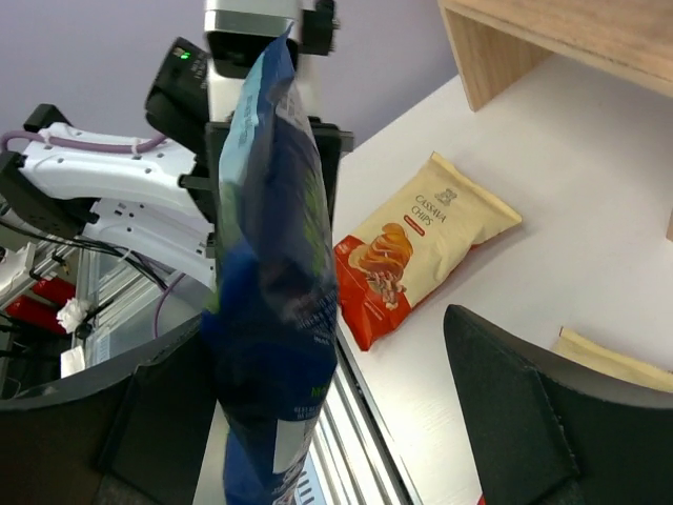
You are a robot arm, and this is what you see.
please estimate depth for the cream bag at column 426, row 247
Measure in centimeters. It's 57.5 centimeters away.
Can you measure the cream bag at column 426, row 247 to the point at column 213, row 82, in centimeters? Estimated: 41.7 centimeters.
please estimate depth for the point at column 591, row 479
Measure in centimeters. Maybe 6.3 centimeters.
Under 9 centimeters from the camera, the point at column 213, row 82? no
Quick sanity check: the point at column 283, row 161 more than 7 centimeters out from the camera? yes
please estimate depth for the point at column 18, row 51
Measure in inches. 22.9 inches or so.
